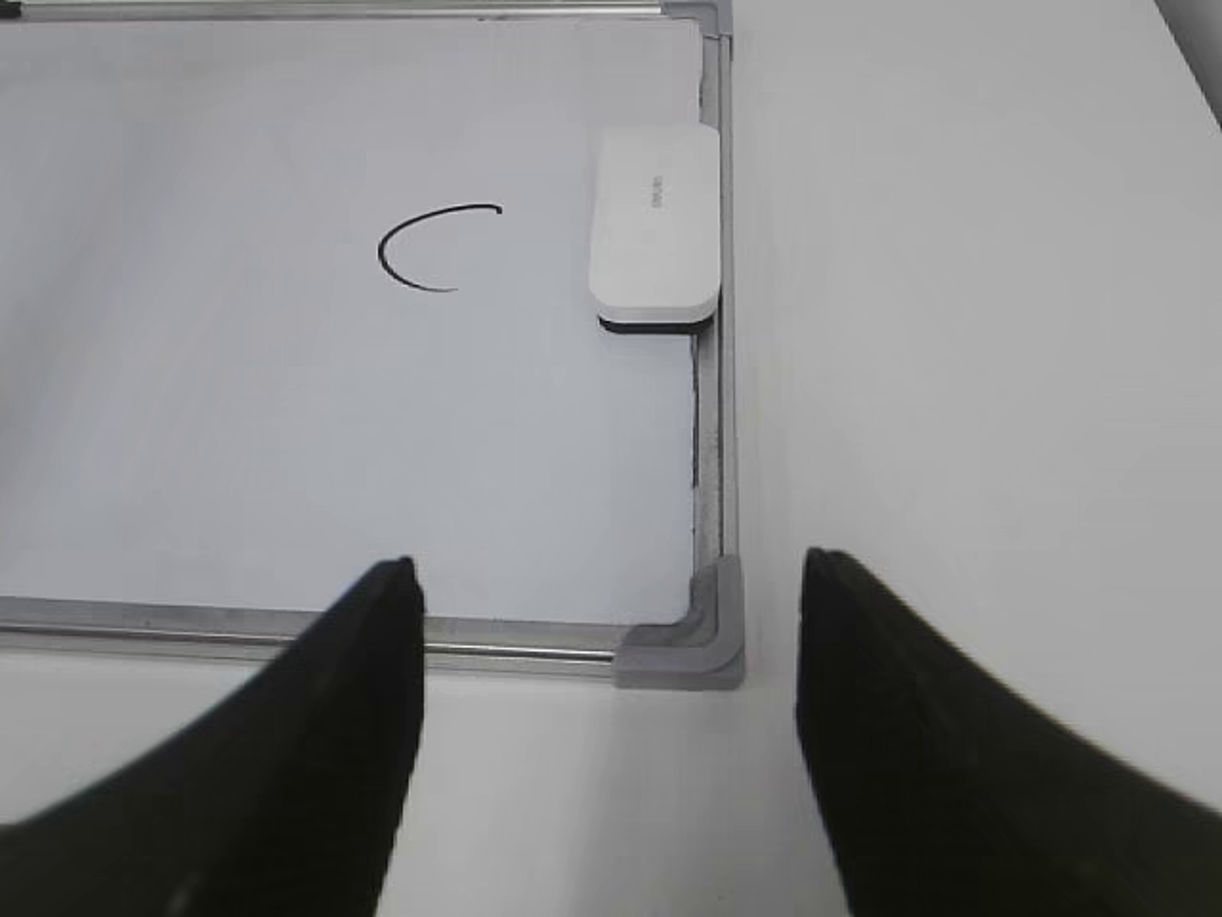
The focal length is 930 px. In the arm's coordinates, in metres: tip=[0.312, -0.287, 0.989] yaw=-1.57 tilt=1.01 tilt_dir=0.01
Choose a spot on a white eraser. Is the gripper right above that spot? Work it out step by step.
White eraser: pixel (655, 239)
Where the gripper would land: (609, 879)
Error right in the image ≈ 0.026 m
Error up in the image ≈ 0.268 m
Image right, in the arm's axes = (cos(yaw), sin(yaw)) = (cos(-1.57), sin(-1.57)) = (0.001, -1.000)
Image up, in the arm's axes = (-sin(yaw), cos(yaw)) = (1.000, 0.001)
Move = error right × image right + error up × image up = 0.026 × (0.001, -1.000) + 0.268 × (1.000, 0.001) = (0.268, -0.026) m
Target = tip + move = (0.312, -0.287) + (0.268, -0.026) = (0.580, -0.313) m
Length of the move = √(0.268² + (-0.026)²) = 0.269 m
Lined up (within 0.02 m)? 0.269 ≥ 0.02, so no
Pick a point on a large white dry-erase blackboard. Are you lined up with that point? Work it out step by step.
Large white dry-erase blackboard: pixel (252, 405)
Where the gripper would land: (609, 879)
Error right in the image ≈ -0.157 m
Error up in the image ≈ 0.197 m
Image right, in the arm's axes = (cos(yaw), sin(yaw)) = (cos(-1.57), sin(-1.57)) = (0.001, -1.000)
Image up, in the arm's axes = (-sin(yaw), cos(yaw)) = (1.000, 0.001)
Move = error right × image right + error up × image up = -0.157 × (0.001, -1.000) + 0.197 × (1.000, 0.001) = (0.197, 0.157) m
Target = tip + move = (0.312, -0.287) + (0.197, 0.157) = (0.509, -0.130) m
Length of the move = √(0.197² + 0.157²) = 0.252 m
Lined up (within 0.02 m)? 0.252 ≥ 0.02, so no
